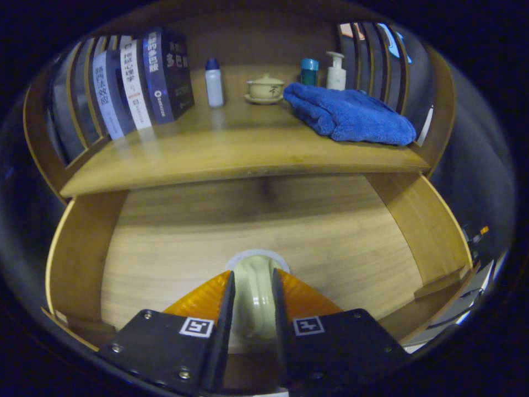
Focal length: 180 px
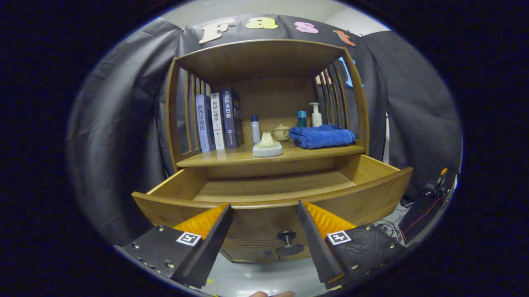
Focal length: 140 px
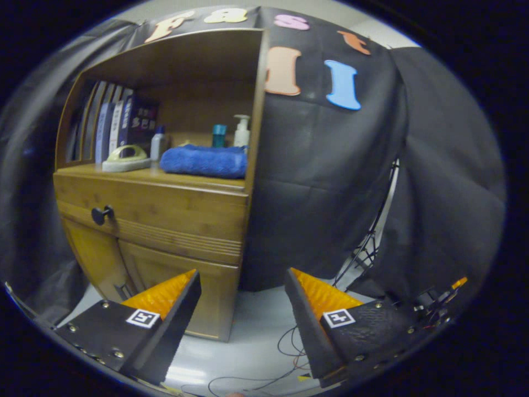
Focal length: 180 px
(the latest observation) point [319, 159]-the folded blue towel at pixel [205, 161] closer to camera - The folded blue towel at pixel [205, 161].
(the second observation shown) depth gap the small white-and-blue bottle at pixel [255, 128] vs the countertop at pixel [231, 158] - 21.6 centimetres.
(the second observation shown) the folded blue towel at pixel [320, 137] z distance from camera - 34.6 centimetres.
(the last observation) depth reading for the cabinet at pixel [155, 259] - 30.3 centimetres.
